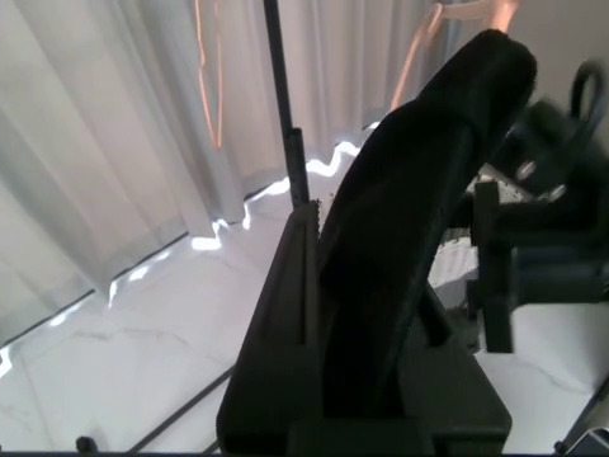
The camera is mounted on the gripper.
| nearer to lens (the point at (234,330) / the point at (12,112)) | point at (12,112) |
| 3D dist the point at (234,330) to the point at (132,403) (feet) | 1 |
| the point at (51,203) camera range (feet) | 4 |
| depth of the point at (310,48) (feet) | 5 |
